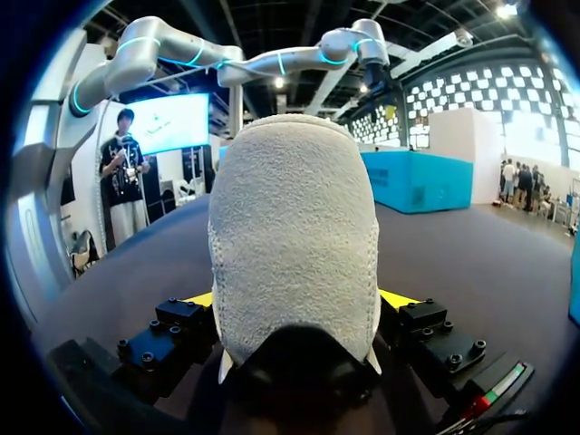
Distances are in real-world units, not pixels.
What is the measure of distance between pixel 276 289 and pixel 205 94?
2359mm

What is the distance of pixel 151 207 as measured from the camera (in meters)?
2.151

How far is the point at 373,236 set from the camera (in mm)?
60

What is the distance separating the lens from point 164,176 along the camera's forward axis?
2593 millimetres

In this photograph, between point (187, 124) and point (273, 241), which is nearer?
point (273, 241)

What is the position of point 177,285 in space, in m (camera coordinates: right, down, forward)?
(-0.137, 0.068, 0.168)

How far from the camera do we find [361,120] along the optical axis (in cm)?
675.4

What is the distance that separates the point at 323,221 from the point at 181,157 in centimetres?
440.2

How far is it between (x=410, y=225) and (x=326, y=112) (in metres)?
8.317

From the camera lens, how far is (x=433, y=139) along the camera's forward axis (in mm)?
4187

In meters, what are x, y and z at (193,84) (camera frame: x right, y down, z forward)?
(-3.053, -3.872, 3.638)

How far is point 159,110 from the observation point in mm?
1314

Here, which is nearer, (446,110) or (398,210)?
(398,210)

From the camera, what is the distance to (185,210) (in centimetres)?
52.0

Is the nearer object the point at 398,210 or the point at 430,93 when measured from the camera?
the point at 398,210

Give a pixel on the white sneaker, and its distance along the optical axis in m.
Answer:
[294,244], 0.054 m

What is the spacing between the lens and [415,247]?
231mm

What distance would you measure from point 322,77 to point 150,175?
587.1 cm
